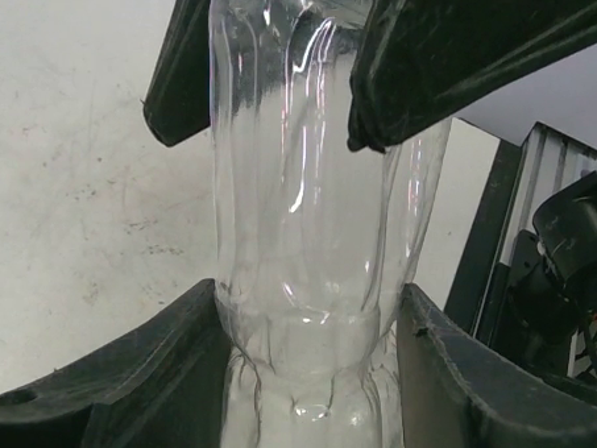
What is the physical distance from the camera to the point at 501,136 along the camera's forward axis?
0.750 metres

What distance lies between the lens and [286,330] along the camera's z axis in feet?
0.397

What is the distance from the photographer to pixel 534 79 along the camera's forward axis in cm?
68.6

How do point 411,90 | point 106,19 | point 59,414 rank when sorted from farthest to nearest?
point 106,19
point 411,90
point 59,414

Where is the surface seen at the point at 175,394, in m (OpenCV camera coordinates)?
(-0.020, 0.028, 0.094)

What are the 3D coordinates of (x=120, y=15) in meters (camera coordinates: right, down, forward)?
(-0.208, -0.245, 0.681)

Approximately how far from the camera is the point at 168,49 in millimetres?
163

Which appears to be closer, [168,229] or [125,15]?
[168,229]

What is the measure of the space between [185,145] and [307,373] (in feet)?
1.524

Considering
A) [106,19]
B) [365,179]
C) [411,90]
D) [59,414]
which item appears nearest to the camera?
[59,414]

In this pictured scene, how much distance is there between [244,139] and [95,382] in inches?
2.09

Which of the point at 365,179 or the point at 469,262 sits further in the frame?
the point at 469,262

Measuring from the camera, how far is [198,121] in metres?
0.167

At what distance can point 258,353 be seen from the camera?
0.408ft

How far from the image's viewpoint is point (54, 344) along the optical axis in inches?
16.00

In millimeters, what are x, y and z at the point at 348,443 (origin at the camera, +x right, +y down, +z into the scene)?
(12, 51, 132)

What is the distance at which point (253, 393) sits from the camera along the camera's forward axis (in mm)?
128

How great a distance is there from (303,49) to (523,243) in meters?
0.512

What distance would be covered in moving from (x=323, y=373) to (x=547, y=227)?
364 millimetres

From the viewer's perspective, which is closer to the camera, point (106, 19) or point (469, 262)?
point (469, 262)

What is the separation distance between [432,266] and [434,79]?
0.455 m

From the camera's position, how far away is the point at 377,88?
0.089 meters

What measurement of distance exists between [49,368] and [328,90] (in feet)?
1.176
